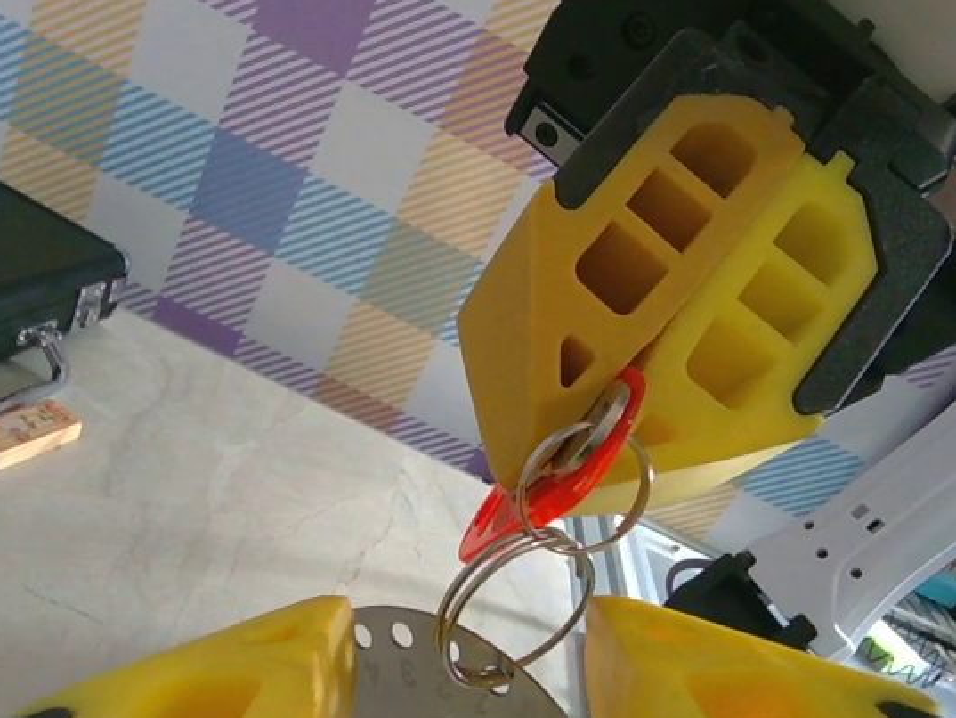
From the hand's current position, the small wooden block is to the left.
